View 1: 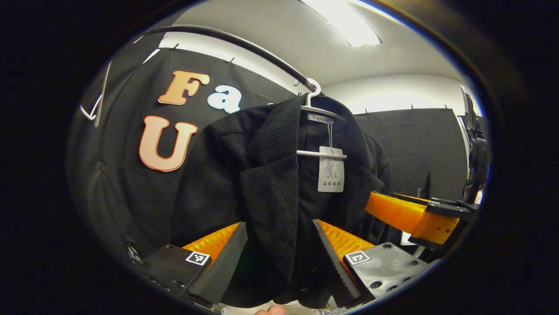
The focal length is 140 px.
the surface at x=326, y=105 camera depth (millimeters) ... 238
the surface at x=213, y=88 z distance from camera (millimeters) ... 698
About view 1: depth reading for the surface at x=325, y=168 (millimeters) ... 214
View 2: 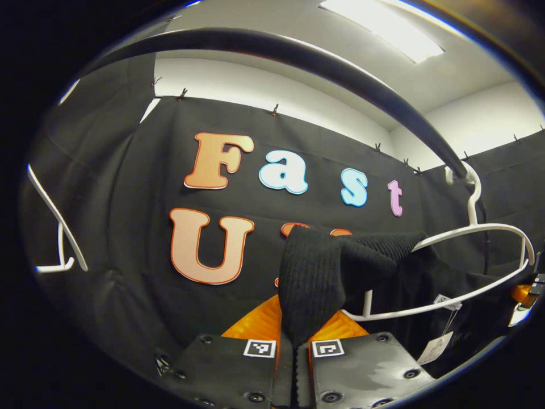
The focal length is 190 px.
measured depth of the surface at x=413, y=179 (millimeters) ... 1111
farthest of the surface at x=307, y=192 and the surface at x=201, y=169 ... surface at x=307, y=192
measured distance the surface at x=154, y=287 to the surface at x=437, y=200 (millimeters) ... 1823
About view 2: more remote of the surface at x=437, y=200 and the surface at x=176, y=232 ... surface at x=437, y=200
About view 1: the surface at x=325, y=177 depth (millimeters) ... 212
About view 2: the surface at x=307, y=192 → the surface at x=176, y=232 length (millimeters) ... 559
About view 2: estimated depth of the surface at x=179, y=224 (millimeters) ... 578
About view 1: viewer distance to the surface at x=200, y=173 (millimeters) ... 170
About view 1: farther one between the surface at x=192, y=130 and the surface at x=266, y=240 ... surface at x=192, y=130
